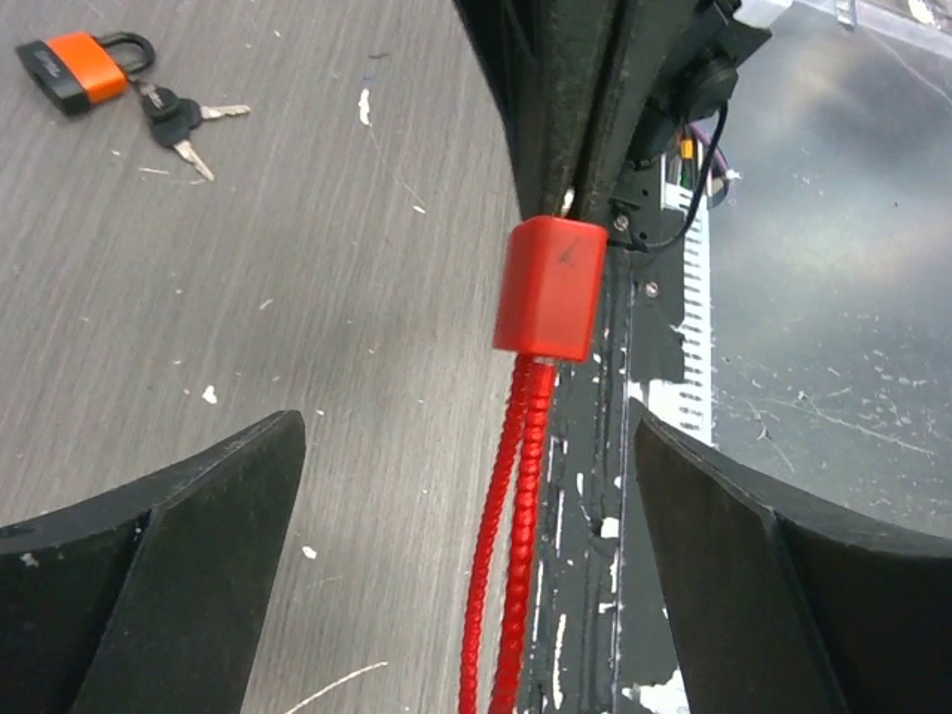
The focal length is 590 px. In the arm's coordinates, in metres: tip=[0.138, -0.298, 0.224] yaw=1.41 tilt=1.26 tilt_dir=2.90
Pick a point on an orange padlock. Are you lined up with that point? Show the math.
Orange padlock: at (75, 67)
Spot straight below the gripper: (388, 514)
Error right in the image ≈ -0.211 m
Error up in the image ≈ 0.256 m
Image right, in the arm's axes = (cos(yaw), sin(yaw)) = (cos(1.41), sin(1.41)) = (0.160, 0.987)
Image up, in the arm's axes = (-sin(yaw), cos(yaw)) = (-0.987, 0.160)
Move = error right · image right + error up · image up = -0.211 · (0.160, 0.987) + 0.256 · (-0.987, 0.160) = (-0.286, -0.167) m
Goal = tip + move = (0.138, -0.298) + (-0.286, -0.167) = (-0.148, -0.465) m
Length of the move = √((-0.286)² + (-0.167)²) = 0.331 m
Lined up (within 0.02 m)? 0.331 ≥ 0.02, so no
